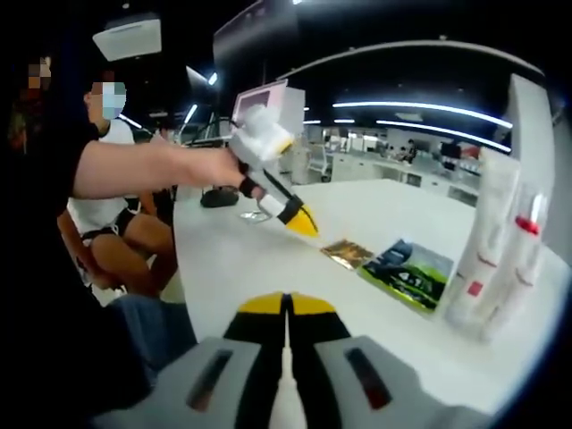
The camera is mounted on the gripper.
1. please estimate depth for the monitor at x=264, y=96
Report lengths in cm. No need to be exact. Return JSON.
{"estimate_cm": 70}
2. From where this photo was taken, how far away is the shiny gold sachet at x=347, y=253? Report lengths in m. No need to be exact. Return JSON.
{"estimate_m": 0.27}
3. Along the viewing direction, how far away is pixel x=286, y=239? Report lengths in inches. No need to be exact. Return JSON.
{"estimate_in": 12}
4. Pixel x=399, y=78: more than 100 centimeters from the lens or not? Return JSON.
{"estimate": true}
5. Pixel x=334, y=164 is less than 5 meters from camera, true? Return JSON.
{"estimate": true}
